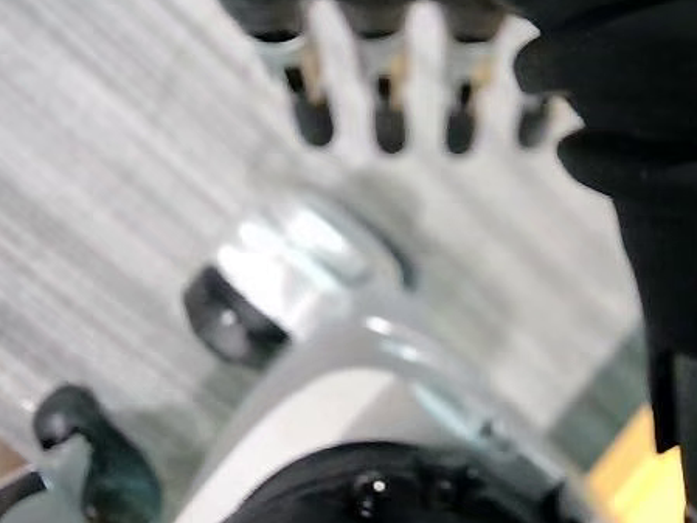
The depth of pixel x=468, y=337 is 0.602 meters.
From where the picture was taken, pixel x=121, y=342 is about 0.590 meters away.
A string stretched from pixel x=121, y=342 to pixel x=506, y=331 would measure 0.472 meters.
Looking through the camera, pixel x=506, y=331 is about 0.605 meters away.
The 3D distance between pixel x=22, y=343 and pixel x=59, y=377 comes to 0.056 meters.
